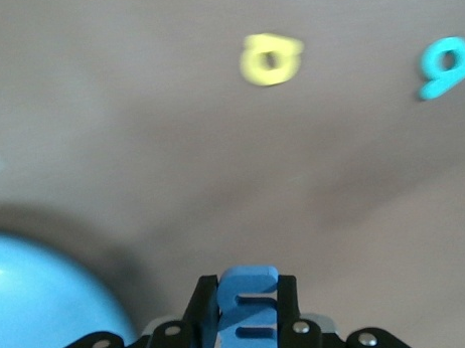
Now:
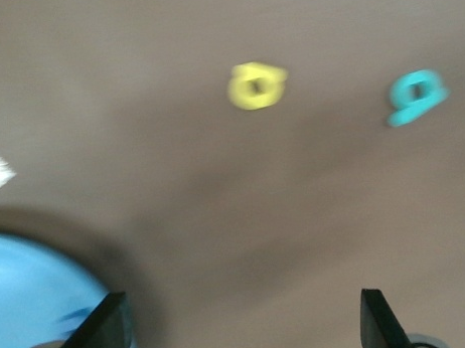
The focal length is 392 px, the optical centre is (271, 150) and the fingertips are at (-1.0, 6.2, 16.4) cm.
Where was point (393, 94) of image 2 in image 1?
[423, 63]
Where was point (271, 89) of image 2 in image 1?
[286, 62]
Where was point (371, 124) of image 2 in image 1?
[398, 98]
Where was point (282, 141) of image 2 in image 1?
[298, 120]
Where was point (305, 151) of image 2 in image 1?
[324, 131]
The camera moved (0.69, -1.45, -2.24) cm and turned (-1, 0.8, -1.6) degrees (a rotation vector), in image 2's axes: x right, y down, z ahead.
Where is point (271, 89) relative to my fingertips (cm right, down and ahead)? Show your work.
Same point in image 1: (286, 62)
Lens distortion: small
Without the rotation = (286, 62) rotated by (1, -0.8, 1.6) degrees = (283, 55)
Disparity in y = 55 - 89 = -34 px
Pixels from centre = 55 - 150 = -95 px
Depth = (focal length * move down - pixels from centre * move ahead) / disparity = (392 * (-1.45) - (-95) * (-2.24)) / (-34) = (-568.4 - 212.8) / (-34) = -781.2 / (-34) = 23.0 cm
Right of the camera = (x - centre x) * depth / focal length = (271 - 271) * 23.0 / 392 = 0.0 cm
Down from the camera = (y - centre y) * depth / focal length = (89 - 150) * 23.0 / 392 = -3.6 cm
Offset = (right, down, depth) - fingertips = (0.0, -3.6, 23.0) - (-1.0, 6.2, 16.4) = (1.0, -9.8, 6.6) cm
Between the fingers? no
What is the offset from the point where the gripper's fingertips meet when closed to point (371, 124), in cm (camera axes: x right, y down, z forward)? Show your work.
Same point in image 1: (398, 98)
Lens distortion: small
Without the rotation = (398, 98) rotated by (1, -0.8, 1.6) degrees = (394, 95)
Disparity in y = 95 - 124 = -29 px
Pixels from centre = 95 - 150 = -55 px
Depth = (focal length * move down - pixels from centre * move ahead) / disparity = (392 * (-1.45) - (-55) * (-2.24)) / (-29) = (-568.4 - 123.2) / (-29) = -691.6 / (-29) = 23.8 cm
Right of the camera = (x - centre x) * depth / focal length = (371 - 271) * 23.8 / 392 = 6.1 cm
Down from the camera = (y - centre y) * depth / focal length = (124 - 150) * 23.8 / 392 = -1.6 cm
Offset = (right, down, depth) - fingertips = (6.1, -1.6, 23.8) - (-1.0, 6.2, 16.4) = (7.1, -7.8, 7.4) cm
Between the fingers? no
